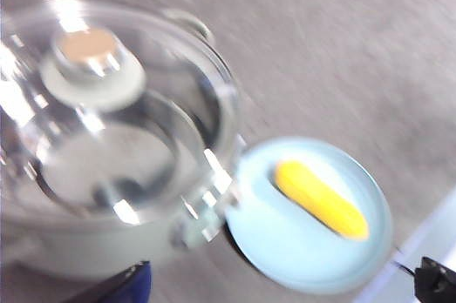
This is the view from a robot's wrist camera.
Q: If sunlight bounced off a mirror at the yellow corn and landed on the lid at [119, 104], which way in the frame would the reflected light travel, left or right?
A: left
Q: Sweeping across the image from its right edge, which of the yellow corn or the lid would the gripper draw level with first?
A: the yellow corn
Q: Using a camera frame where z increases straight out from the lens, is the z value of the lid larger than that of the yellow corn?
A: no
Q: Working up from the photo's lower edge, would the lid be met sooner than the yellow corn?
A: no
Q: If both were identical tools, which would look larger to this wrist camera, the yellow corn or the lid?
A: the lid
